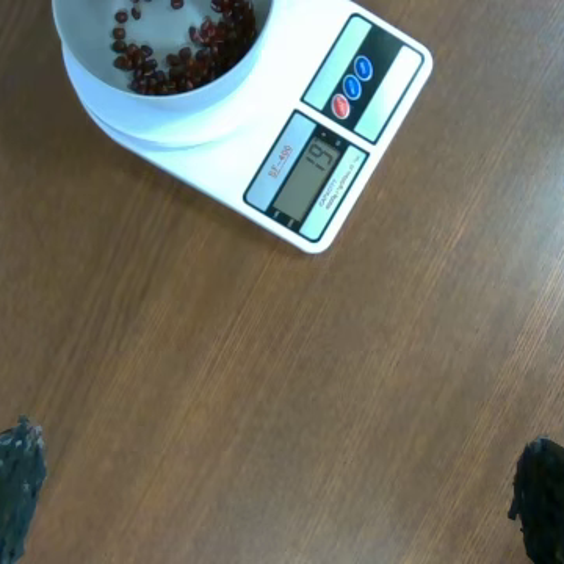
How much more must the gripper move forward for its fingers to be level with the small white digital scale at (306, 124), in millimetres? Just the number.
263
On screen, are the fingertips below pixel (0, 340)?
Yes
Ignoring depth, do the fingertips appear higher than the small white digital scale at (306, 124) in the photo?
No
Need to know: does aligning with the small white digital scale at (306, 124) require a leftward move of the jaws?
No
